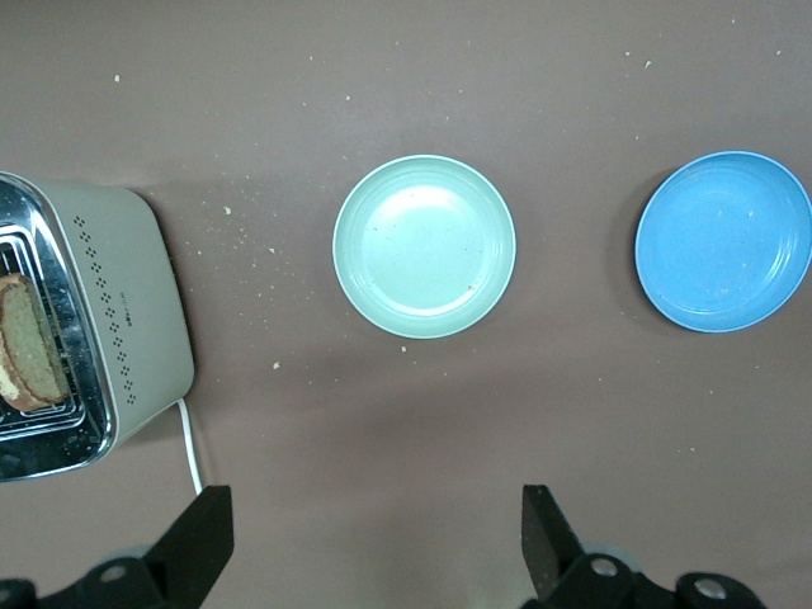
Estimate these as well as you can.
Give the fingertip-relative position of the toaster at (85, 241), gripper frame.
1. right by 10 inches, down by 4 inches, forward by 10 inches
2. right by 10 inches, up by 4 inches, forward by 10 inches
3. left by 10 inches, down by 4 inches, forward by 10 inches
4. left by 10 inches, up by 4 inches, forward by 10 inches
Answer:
4.
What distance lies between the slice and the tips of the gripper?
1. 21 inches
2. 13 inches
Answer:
2.
